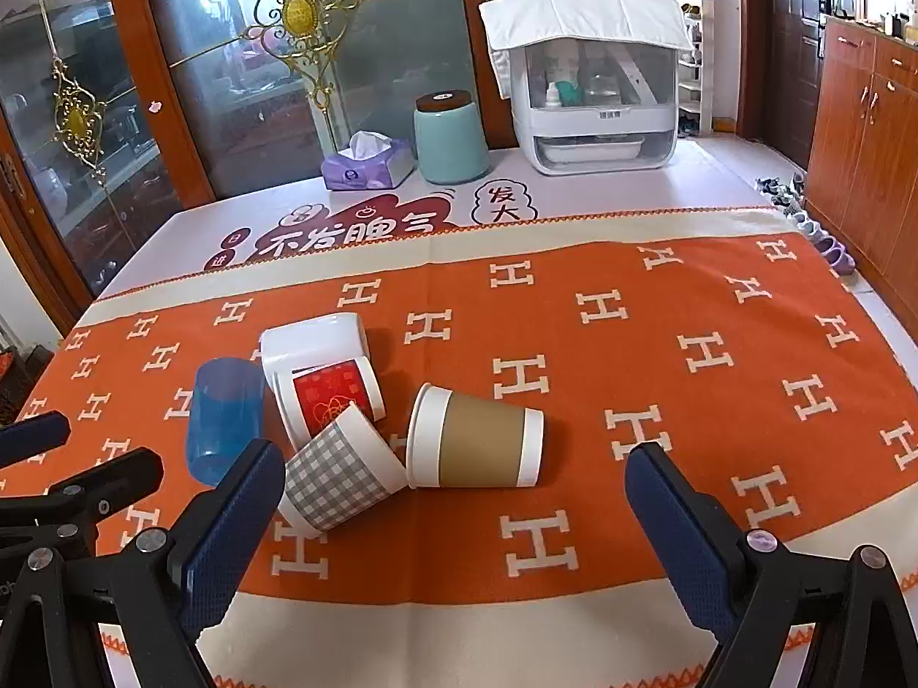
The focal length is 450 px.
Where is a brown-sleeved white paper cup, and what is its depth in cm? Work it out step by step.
Pixel: (464, 440)
Edges: (408, 433), (542, 451)
Apparent span = √((542 − 408)² + (451 − 433)²) = 135 px
Actual span ≈ 8.7 cm
Depth = focal length × actual span / apparent span = 450 × 8.7 / 135 = 29.0 cm
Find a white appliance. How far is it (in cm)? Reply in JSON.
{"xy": [582, 58], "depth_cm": 56.2}
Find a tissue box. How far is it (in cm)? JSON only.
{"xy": [346, 174], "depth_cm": 72.8}
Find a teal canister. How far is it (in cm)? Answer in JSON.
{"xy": [448, 128], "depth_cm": 64.2}
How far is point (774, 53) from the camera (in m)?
2.150
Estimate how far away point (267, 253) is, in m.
0.639
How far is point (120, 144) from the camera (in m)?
0.826
